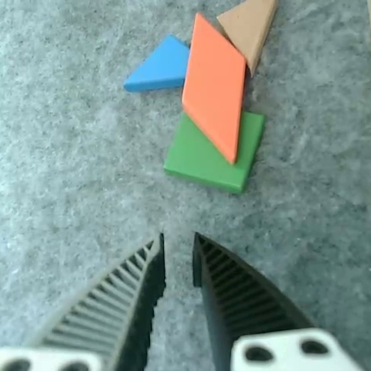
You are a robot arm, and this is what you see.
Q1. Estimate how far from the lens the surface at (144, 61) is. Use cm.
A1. Approximately 15.3 centimeters.

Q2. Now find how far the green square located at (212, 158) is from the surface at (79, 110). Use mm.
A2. My estimate is 62 millimeters.

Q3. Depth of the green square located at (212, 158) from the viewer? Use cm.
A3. 13.7 centimeters.

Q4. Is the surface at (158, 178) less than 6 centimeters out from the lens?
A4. No

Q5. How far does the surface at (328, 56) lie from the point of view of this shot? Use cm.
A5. That's 14.3 centimeters.

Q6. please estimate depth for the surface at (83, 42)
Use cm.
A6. It's about 15.9 centimeters away.

